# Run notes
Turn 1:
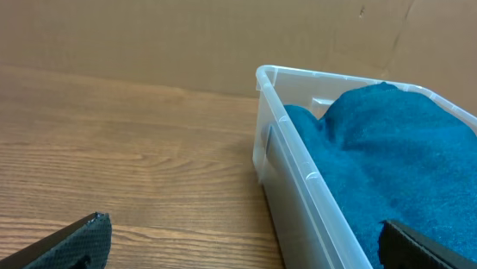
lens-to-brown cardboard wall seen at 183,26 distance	0.554 m
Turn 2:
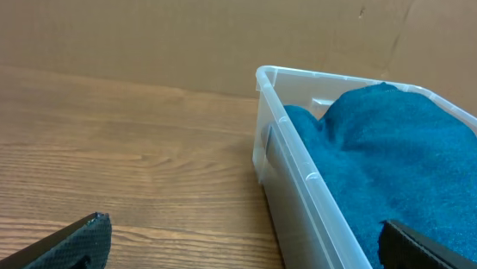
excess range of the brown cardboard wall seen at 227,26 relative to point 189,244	0.274 m
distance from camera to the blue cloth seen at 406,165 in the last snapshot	0.250 m
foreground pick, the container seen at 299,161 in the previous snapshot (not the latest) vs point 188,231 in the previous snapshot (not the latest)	the container seen at 299,161 in the previous snapshot (not the latest)
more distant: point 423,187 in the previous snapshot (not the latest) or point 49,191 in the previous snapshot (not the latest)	point 49,191 in the previous snapshot (not the latest)
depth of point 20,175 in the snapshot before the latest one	0.325 m
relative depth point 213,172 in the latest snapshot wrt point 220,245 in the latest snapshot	0.097 m
